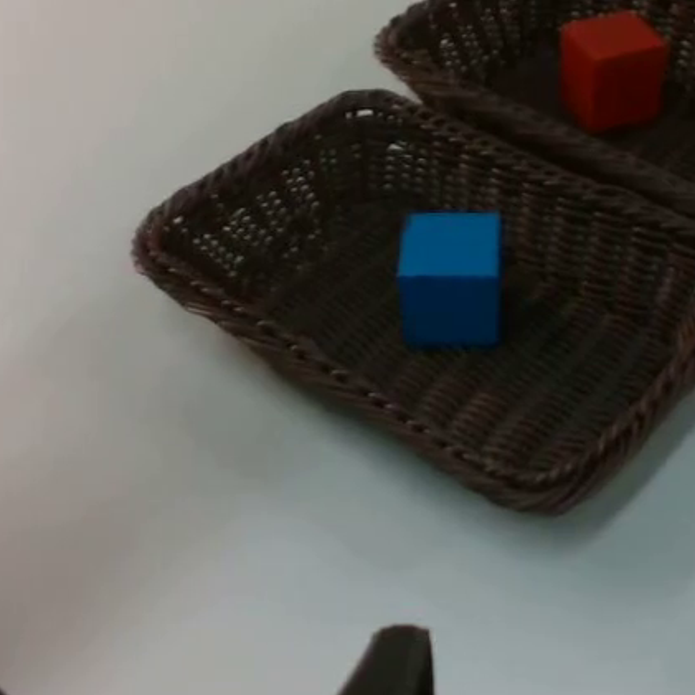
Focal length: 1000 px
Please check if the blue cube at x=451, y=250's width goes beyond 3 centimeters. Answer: Yes
